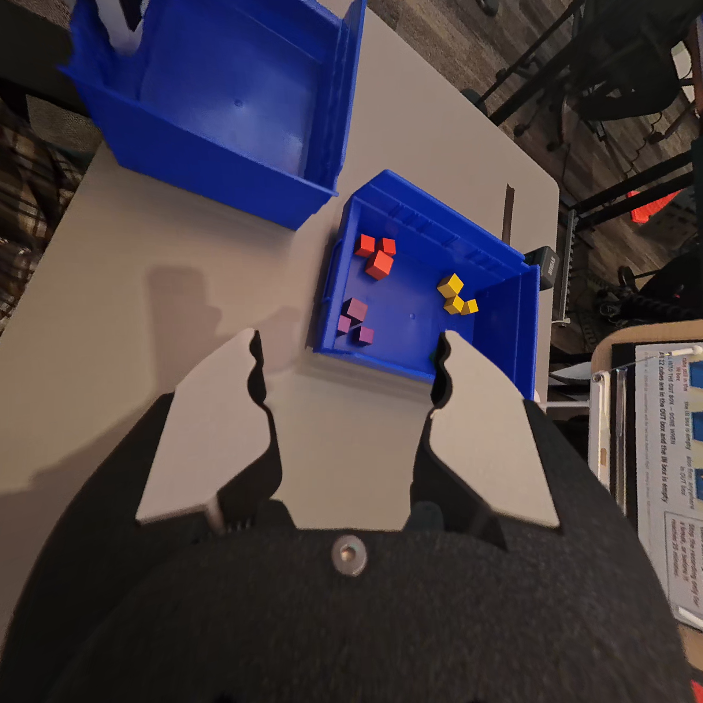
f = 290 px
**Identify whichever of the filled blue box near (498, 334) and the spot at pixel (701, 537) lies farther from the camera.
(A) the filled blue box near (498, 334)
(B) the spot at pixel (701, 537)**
(A) the filled blue box near (498, 334)

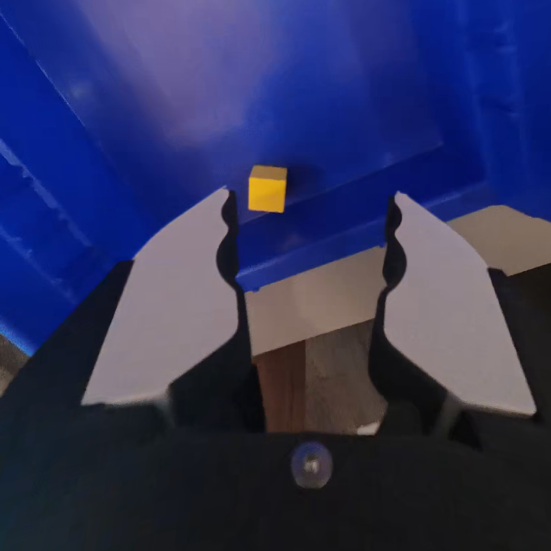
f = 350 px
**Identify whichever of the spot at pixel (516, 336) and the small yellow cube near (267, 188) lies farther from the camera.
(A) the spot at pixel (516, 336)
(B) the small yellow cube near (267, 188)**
(B) the small yellow cube near (267, 188)

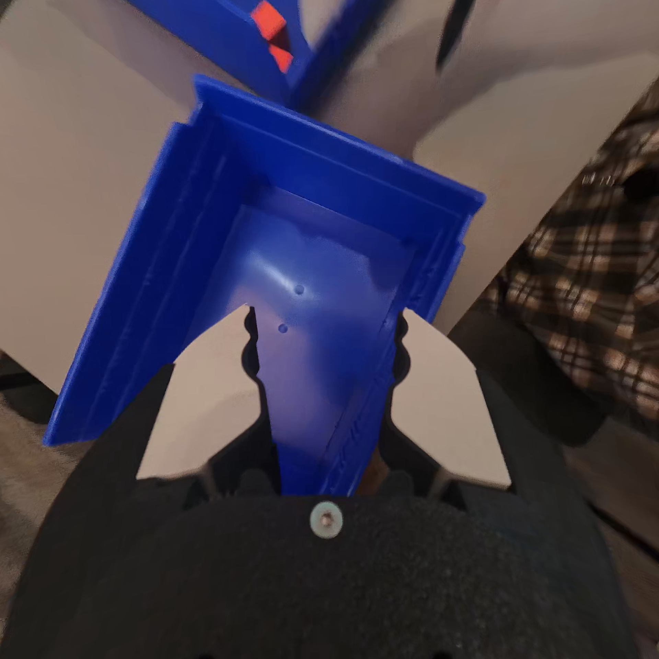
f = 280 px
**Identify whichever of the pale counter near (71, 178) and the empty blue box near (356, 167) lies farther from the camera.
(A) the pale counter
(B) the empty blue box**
(A) the pale counter

